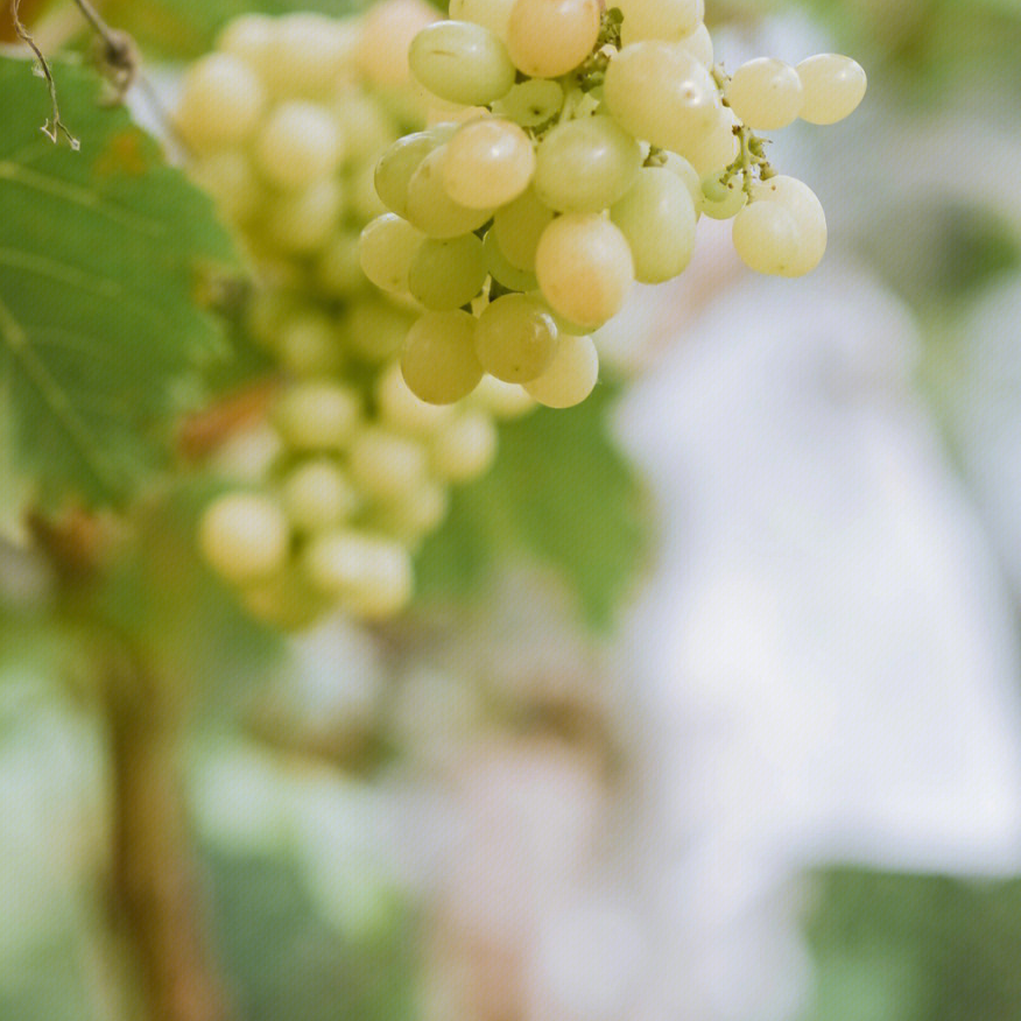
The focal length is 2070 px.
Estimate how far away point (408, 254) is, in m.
0.35
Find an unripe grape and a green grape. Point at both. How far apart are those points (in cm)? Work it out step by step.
Unripe grape: at (584, 267), depth ≈ 31.2 cm
Green grape: at (657, 225), depth ≈ 32.6 cm
Difference in the image plane ≈ 1.4 cm
Depth difference = 32.6 − 31.2 = 1.4 cm
Straight-line distance = √(difference in the image plane² + depth difference²) = √(1.4² + 1.4²) = 2.0 cm
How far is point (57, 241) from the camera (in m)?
0.47
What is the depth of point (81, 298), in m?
0.48
